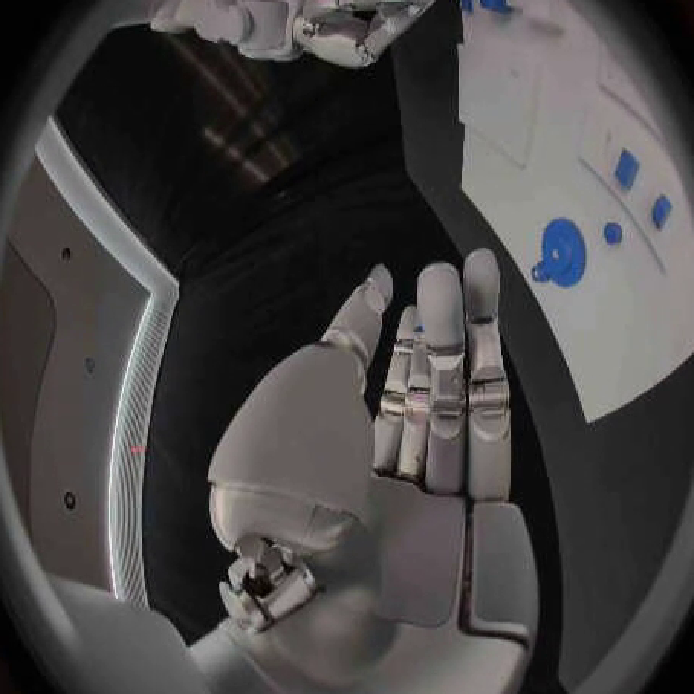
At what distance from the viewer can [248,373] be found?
0.905 m

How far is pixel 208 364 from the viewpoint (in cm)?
104.1

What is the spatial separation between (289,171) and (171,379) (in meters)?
1.347

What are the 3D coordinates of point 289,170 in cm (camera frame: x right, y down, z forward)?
(-34.3, -83.4, 104.9)

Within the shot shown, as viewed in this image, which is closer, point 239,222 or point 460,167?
point 460,167

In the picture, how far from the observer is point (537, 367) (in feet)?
0.811

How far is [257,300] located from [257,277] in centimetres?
14.4

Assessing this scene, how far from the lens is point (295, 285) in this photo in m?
0.974

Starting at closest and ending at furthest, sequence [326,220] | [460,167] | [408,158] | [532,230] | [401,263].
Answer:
[532,230] < [460,167] < [408,158] < [401,263] < [326,220]

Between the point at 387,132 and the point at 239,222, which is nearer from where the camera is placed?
the point at 387,132

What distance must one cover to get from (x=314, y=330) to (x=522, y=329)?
0.716 meters

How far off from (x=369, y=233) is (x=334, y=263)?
0.203m

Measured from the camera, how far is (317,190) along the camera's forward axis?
1163mm

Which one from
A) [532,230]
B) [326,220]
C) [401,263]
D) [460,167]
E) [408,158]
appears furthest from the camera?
[326,220]

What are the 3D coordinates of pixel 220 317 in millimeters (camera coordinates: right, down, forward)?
(-762, -149, 1132)

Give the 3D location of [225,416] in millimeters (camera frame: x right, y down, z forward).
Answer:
(-580, 259, 877)

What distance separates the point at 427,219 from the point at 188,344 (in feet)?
5.092

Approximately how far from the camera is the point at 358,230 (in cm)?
95.4

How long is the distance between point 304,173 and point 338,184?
0.687ft

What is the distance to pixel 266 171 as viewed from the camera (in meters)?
1.027

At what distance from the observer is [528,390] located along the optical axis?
11.18 inches

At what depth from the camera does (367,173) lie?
1.086m

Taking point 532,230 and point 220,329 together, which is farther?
point 220,329
